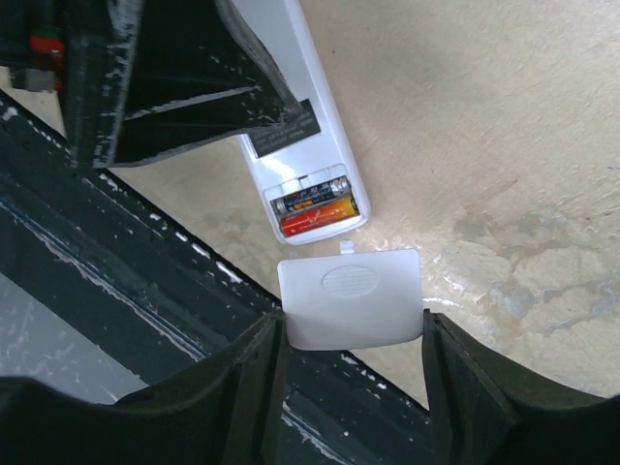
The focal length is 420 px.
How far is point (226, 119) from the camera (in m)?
0.158
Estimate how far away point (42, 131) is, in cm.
25.6
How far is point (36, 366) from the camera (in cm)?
30.4
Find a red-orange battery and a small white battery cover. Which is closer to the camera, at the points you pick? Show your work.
Red-orange battery: pixel (338, 210), depth ≈ 21.9 cm
Small white battery cover: pixel (350, 293), depth ≈ 14.4 cm
Compare the depths: 14.4 < 21.9
Answer: small white battery cover
